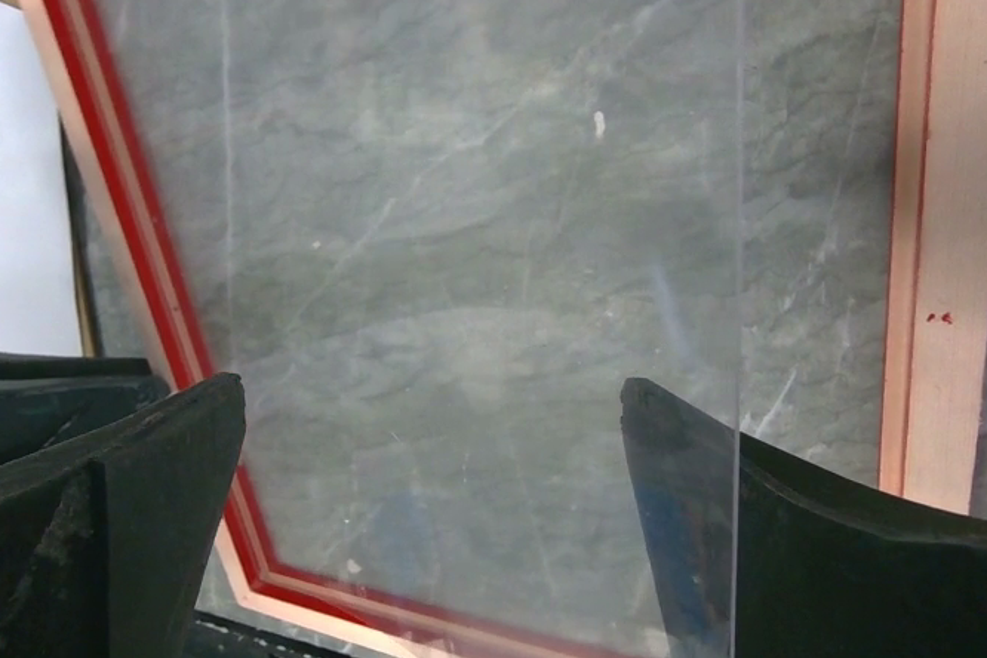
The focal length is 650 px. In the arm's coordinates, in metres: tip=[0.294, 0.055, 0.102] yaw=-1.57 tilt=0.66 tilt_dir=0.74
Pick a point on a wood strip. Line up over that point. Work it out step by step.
Wood strip: at (981, 48)
Spot straight below the gripper: (564, 267)
Error right in the image: about 0.099 m
Error up in the image: about 0.073 m
Image right, in the arm's axes = (cos(yaw), sin(yaw)) = (cos(-1.57), sin(-1.57)) = (0.001, -1.000)
Image up, in the arm's axes = (-sin(yaw), cos(yaw)) = (1.000, 0.001)
Move = error right * image right + error up * image up = 0.099 * (0.001, -1.000) + 0.073 * (1.000, 0.001) = (0.073, -0.099) m
Target = tip + move = (0.294, 0.055) + (0.073, -0.099) = (0.367, -0.044) m
Length of the move = sqrt(0.073^2 + (-0.099)^2) = 0.123 m
Already lined up (within 0.02 m)? 0.123 >= 0.02, so no
